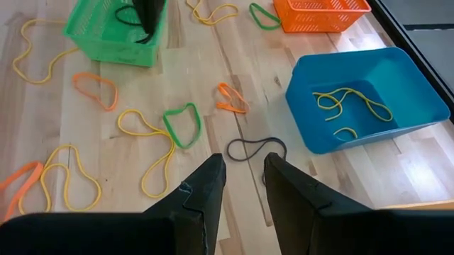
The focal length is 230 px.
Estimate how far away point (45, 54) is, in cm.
32.7
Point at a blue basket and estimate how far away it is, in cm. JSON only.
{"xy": [397, 74], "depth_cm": 35.0}
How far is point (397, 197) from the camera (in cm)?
30.4
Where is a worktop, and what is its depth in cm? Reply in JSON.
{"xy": [213, 64], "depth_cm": 36.3}
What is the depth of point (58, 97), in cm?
30.0
